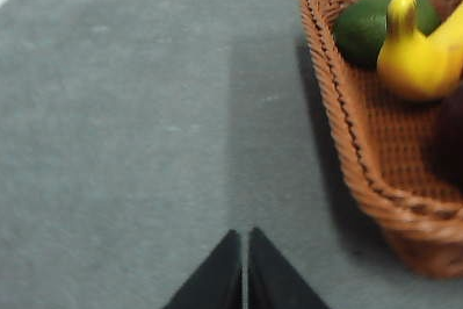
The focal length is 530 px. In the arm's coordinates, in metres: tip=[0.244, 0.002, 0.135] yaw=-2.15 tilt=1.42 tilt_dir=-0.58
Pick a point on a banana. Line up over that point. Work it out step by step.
Banana: at (451, 36)
Going straight down, the gripper lands: below the image
Error right in the image ≈ 0.138 m
Error up in the image ≈ 0.247 m
Image right, in the arm's axes = (cos(yaw), sin(yaw)) = (cos(-2.15), sin(-2.15)) = (-0.547, -0.837)
Image up, in the arm's axes = (-sin(yaw), cos(yaw)) = (0.837, -0.547)
Move = error right · image right + error up · image up = 0.138 · (-0.547, -0.837) + 0.247 · (0.837, -0.547) = (0.131, -0.251) m
New position = tip + move = (0.244, 0.002) + (0.131, -0.251) = (0.375, -0.249) m
Length of the move = √(0.131² + (-0.251)²) = 0.283 m
Already lined up (within 0.02 m)? 0.283 ≥ 0.02, so no
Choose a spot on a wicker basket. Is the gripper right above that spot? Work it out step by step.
Wicker basket: at (411, 223)
Going straight down, the gripper lands: below the image
Error right in the image ≈ 0.064 m
Error up in the image ≈ 0.069 m
Image right, in the arm's axes = (cos(yaw), sin(yaw)) = (cos(-2.15), sin(-2.15)) = (-0.547, -0.837)
Image up, in the arm's axes = (-sin(yaw), cos(yaw)) = (0.837, -0.547)
Move = error right · image right + error up · image up = 0.064 · (-0.547, -0.837) + 0.069 · (0.837, -0.547) = (0.023, -0.091) m
New position = tip + move = (0.244, 0.002) + (0.023, -0.091) = (0.267, -0.089) m
Length of the move = √(0.023² + (-0.091)²) = 0.094 m
Lined up (within 0.02 m)? 0.094 ≥ 0.02, so no
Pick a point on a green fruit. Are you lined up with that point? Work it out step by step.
Green fruit: at (367, 28)
Going straight down, the gripper lands: below the image
Error right in the image ≈ 0.090 m
Error up in the image ≈ 0.285 m
Image right, in the arm's axes = (cos(yaw), sin(yaw)) = (cos(-2.15), sin(-2.15)) = (-0.547, -0.837)
Image up, in the arm's axes = (-sin(yaw), cos(yaw)) = (0.837, -0.547)
Move = error right · image right + error up · image up = 0.090 · (-0.547, -0.837) + 0.285 · (0.837, -0.547) = (0.189, -0.231) m
New position = tip + move = (0.244, 0.002) + (0.189, -0.231) = (0.433, -0.229) m
Length of the move = √(0.189² + (-0.231)²) = 0.298 m
Lined up (within 0.02 m)? 0.298 ≥ 0.02, so no
